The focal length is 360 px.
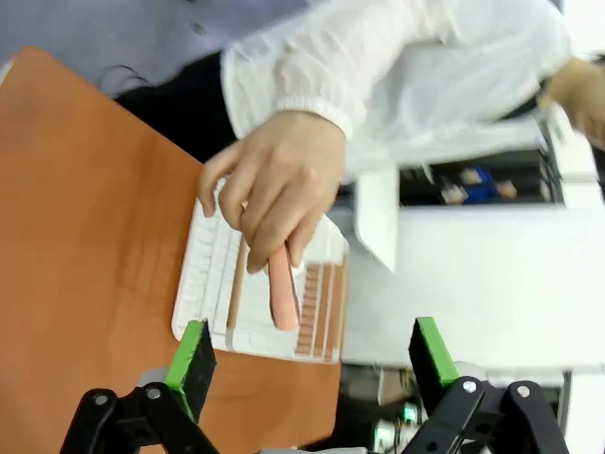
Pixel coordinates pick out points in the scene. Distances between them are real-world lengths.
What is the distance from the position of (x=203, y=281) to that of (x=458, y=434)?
0.600 metres

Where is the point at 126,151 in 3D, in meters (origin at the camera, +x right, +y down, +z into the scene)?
(-0.265, -0.113, 0.498)

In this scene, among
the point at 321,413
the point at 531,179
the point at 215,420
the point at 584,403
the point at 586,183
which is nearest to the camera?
the point at 215,420

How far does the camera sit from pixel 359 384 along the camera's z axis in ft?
6.928

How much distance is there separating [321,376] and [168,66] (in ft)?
4.847

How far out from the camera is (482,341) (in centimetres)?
154.6

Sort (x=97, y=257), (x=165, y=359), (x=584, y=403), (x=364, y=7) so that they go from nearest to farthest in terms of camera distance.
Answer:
(x=364, y=7) < (x=97, y=257) < (x=165, y=359) < (x=584, y=403)

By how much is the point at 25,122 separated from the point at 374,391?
2191mm

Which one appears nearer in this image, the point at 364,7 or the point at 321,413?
the point at 364,7

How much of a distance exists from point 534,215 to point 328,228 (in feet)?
4.530

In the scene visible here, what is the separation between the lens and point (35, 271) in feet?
1.185

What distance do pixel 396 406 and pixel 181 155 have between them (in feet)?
7.120

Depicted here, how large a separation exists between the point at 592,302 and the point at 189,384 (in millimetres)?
1949

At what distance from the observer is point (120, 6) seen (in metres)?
1.246

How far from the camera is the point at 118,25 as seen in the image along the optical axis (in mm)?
1254

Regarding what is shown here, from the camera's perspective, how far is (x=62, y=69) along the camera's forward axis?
15.31 inches

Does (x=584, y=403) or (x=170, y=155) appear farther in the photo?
(x=584, y=403)

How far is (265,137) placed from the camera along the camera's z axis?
309 millimetres

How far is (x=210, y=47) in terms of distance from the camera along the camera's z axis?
1805mm

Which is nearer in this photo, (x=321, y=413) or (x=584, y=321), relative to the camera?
(x=321, y=413)

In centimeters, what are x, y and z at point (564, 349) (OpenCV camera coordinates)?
(125.6, 58.8, 135.7)

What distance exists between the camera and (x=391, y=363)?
5.561ft

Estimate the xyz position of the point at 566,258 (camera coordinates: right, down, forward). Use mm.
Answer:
(1312, 155, 1473)
